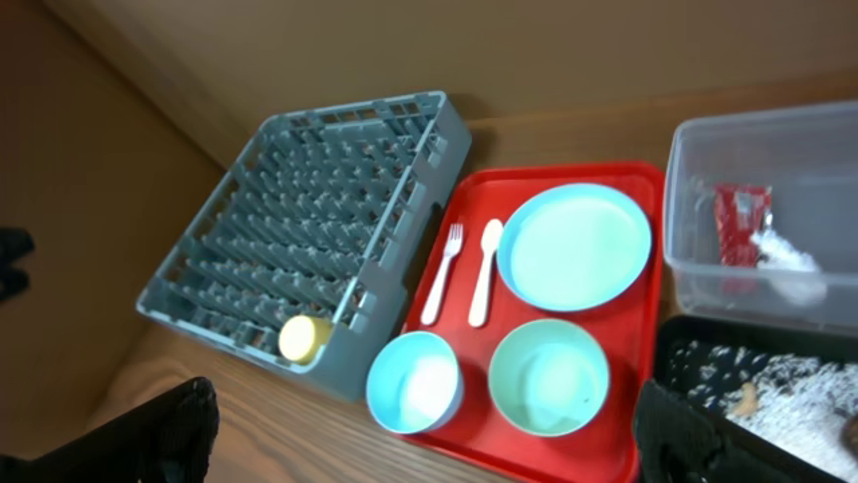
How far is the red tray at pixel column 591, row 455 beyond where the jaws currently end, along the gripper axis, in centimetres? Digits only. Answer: 22.2
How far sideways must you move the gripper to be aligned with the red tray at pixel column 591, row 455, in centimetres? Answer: right: 16.0
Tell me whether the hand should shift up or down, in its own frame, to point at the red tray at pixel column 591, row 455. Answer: down
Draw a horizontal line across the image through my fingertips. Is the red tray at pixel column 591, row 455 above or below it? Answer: below
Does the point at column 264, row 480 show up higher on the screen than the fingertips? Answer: no
